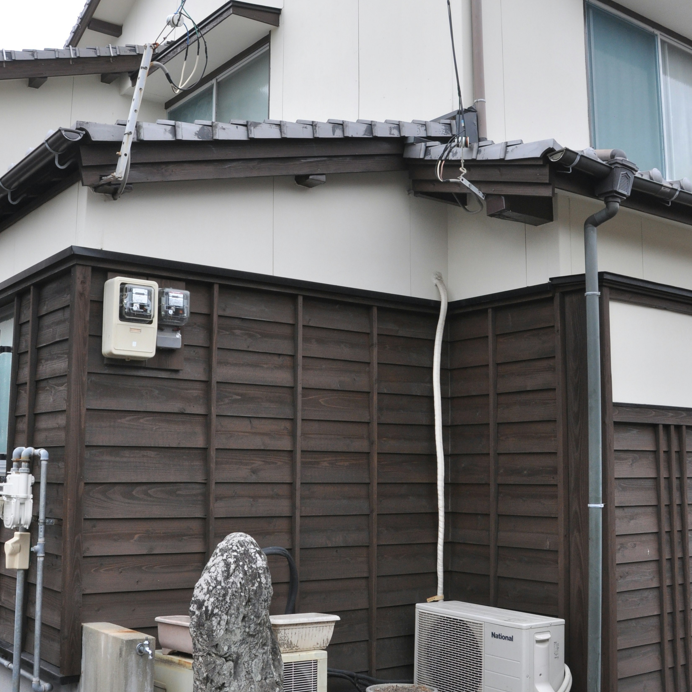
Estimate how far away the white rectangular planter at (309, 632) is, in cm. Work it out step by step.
Endpoints: (271, 625), (339, 619)
Real span ≈ 39.0 cm
Span in pixels = sqrt((339 - 271)^2 + (625 - 619)^2) = 68 px
Focal length ≈ 880 px
Distance from the camera = focal length * real span / span in pixels = 880 * 39.0 / 68 = 504.7 cm
